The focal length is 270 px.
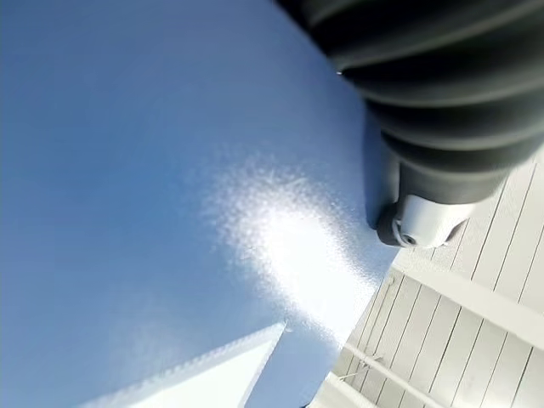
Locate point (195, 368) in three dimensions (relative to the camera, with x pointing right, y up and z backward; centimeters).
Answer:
(-3.0, -5.4, -9.5)

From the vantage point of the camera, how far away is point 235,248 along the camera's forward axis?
8.1cm

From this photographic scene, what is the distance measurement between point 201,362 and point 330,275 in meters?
0.06

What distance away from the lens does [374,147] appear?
0.09 metres

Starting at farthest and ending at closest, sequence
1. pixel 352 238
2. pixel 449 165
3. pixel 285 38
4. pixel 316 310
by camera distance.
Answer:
pixel 316 310 > pixel 352 238 > pixel 449 165 > pixel 285 38

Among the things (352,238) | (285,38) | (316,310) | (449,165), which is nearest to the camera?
(285,38)

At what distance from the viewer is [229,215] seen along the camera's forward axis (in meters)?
0.07

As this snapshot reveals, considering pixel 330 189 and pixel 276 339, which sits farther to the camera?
pixel 276 339

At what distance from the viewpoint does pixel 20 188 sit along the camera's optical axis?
0.04m

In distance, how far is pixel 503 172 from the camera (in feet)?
0.28

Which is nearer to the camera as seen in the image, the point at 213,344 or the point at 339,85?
the point at 339,85

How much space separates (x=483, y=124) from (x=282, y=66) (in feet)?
0.17

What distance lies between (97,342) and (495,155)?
0.392 ft

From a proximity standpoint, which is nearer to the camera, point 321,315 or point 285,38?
point 285,38

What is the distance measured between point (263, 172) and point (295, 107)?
0.02 m

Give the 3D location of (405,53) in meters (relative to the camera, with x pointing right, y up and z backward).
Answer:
(0.024, 0.031, -0.050)

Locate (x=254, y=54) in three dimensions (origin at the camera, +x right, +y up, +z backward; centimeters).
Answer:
(-0.5, 3.5, -5.7)

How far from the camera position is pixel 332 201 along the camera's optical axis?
3.81 inches

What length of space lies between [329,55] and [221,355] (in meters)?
0.10

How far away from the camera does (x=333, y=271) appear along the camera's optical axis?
0.12 m

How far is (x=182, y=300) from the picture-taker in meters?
0.08

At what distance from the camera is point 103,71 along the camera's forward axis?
0.140ft

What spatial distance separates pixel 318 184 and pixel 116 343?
0.08m
